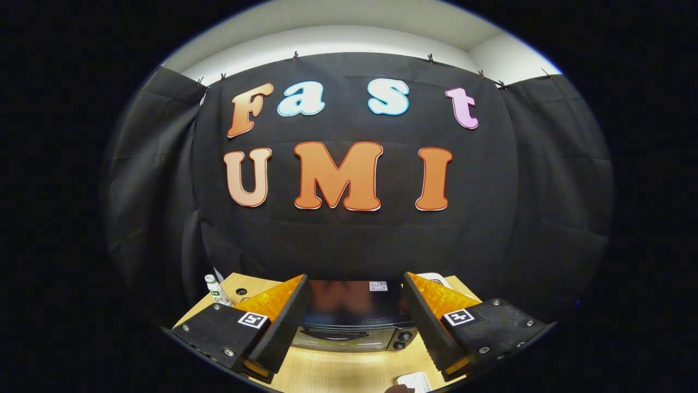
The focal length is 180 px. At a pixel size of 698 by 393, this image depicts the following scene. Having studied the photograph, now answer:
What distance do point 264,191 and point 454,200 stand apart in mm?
824

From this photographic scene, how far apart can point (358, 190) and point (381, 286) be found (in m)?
0.41

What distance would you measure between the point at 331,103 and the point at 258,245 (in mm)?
812

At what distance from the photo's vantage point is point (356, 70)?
23.77 inches

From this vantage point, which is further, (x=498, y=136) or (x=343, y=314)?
(x=498, y=136)

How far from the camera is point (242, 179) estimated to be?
0.70 metres

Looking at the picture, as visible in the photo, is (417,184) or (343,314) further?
(417,184)

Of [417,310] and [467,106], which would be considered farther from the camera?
[467,106]

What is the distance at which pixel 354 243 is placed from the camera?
0.72 meters

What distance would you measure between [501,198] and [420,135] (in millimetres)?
557

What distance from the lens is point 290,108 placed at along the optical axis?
2.118 ft

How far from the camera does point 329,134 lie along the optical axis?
662 millimetres

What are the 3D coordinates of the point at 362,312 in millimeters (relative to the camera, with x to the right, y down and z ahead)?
(17, 271, 320)

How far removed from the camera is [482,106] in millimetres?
595

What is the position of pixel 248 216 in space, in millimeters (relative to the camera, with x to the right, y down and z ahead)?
(-494, 71, 729)

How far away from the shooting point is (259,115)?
652 mm

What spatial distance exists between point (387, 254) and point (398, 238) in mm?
91

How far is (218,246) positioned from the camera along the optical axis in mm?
766

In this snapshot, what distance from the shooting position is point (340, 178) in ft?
2.25

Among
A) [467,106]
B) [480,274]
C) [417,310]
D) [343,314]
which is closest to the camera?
[417,310]

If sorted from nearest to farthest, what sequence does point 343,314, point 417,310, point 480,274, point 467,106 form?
point 417,310, point 343,314, point 467,106, point 480,274

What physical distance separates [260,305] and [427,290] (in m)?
0.12

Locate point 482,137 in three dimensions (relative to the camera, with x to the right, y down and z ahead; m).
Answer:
(0.612, -0.361, 0.631)
